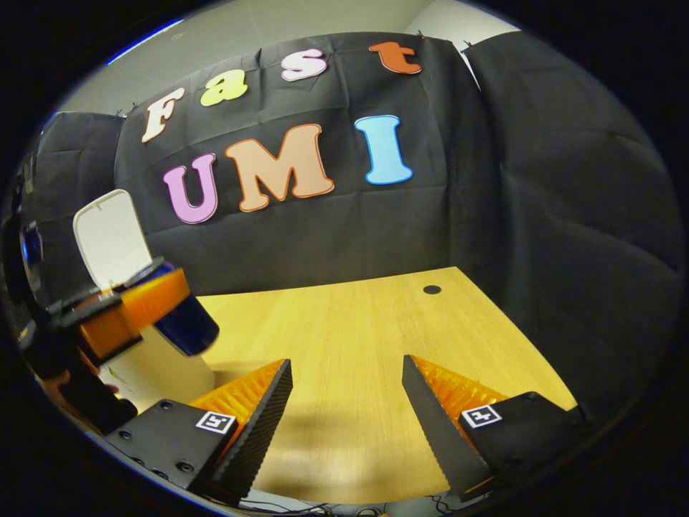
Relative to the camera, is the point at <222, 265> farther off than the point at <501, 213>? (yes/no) Yes.
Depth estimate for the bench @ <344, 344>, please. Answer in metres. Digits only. 0.471
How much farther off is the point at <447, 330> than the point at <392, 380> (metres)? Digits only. 0.108
